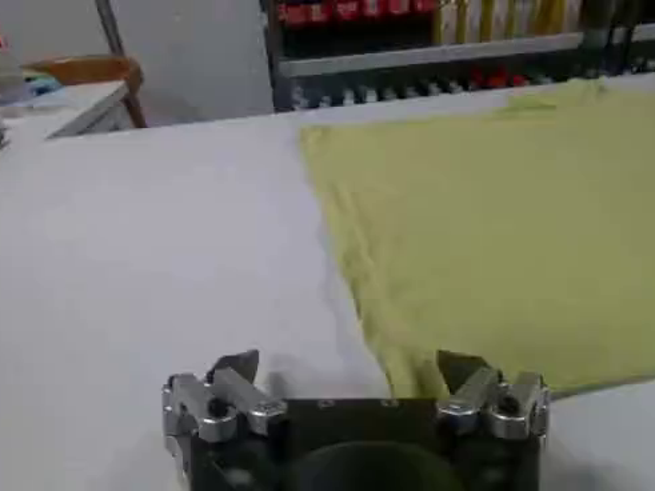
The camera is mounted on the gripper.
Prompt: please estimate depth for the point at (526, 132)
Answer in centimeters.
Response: 48.6

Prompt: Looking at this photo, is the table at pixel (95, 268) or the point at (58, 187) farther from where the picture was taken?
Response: point at (58, 187)

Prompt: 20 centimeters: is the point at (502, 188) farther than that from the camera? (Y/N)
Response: Y

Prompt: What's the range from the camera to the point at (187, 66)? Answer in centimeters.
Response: 177.3

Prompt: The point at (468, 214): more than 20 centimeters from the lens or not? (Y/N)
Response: Y

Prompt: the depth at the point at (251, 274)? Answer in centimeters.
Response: 31.2

